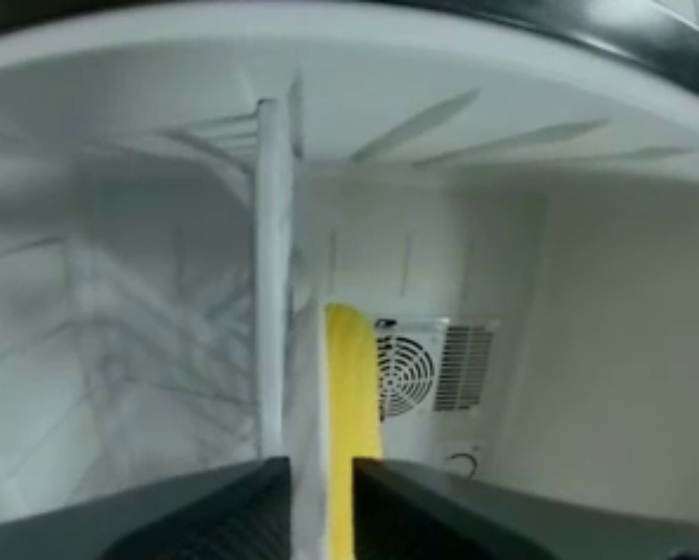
the spot at pixel (90, 90) vs the spot at pixel (480, 341), which is further away
Reply in plain English.
Ranking the spot at pixel (90, 90) and the spot at pixel (480, 341) by depth, the farther comes out as the spot at pixel (480, 341).
What's the distance from my viewpoint to the spot at pixel (93, 251), in cm? Reply in plain English.
The scene depth at the spot at pixel (93, 251) is 24.0 cm.
Work out how far the spot at pixel (501, 334) is from the camera's viewpoint. Give it in cm. Reply in plain English.
The depth of the spot at pixel (501, 334) is 31.2 cm.
Need to know the nearer one: the spot at pixel (152, 239) or the spot at pixel (419, 27). Reply in plain English.
Weighing the spot at pixel (152, 239) against the spot at pixel (419, 27) for camera distance, the nearer is the spot at pixel (419, 27).
From the camera, how far is the spot at pixel (459, 88), in cm? Reply in plain English.
The range from the camera to the spot at pixel (459, 88) is 7.3 cm.
How far is it from the spot at pixel (419, 27) over to the spot at pixel (459, 88), in cm? Reply in plain English.
The segment joining the spot at pixel (419, 27) and the spot at pixel (459, 88) has a length of 2.1 cm.
